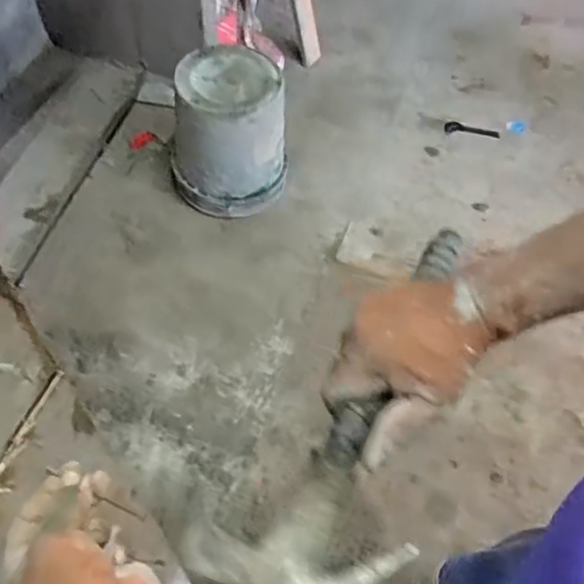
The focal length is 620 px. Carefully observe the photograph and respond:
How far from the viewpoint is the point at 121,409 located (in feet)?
4.493

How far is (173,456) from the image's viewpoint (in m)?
1.337

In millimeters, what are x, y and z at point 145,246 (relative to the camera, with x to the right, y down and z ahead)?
(-389, -122, 1653)

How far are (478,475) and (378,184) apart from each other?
32.59 inches

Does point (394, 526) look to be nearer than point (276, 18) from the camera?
Yes

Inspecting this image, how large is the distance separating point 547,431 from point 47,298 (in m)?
1.234

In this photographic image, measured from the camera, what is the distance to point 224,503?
4.155 feet

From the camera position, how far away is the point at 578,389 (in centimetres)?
140.1

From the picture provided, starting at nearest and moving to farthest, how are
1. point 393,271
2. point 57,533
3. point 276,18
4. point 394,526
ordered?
point 57,533
point 394,526
point 393,271
point 276,18

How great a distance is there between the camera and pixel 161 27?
1814mm

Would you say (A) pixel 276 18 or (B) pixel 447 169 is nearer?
(B) pixel 447 169

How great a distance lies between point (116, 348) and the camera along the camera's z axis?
4.849ft

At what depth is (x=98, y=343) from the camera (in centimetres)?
147.7

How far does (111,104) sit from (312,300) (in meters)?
0.974

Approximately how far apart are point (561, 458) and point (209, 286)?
0.935m

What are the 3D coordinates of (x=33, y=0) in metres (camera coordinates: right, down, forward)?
(-0.847, -0.955, 2.021)

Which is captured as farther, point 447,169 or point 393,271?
point 447,169

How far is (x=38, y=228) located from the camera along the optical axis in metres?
1.614

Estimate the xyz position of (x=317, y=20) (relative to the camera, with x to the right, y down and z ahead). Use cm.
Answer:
(8.7, -92.6, 212.0)

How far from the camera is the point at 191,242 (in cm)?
167.9

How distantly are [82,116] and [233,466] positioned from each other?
4.218ft

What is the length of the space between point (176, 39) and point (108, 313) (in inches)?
33.29

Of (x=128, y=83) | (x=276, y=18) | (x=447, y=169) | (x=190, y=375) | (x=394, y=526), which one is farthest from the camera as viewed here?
(x=276, y=18)
